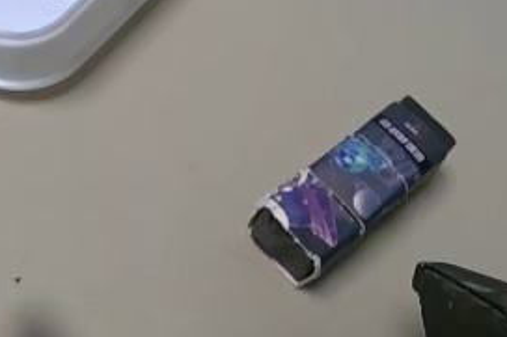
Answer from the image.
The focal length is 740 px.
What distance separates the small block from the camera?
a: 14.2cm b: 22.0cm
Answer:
a
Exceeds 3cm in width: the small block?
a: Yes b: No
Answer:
b
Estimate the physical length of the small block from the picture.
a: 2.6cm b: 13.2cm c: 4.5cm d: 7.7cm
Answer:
c
